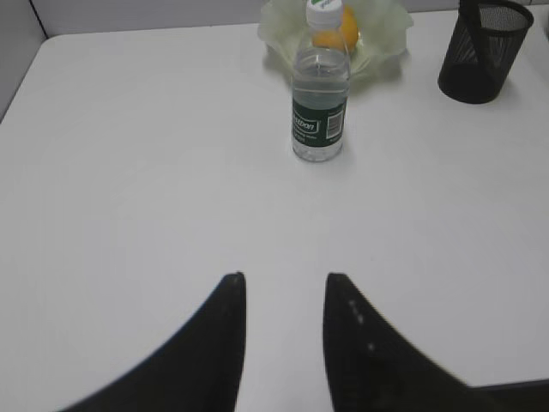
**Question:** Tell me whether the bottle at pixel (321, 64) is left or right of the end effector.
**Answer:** right

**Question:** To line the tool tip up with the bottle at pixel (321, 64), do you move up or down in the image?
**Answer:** up

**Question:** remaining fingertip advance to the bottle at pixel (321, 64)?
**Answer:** 313 millimetres

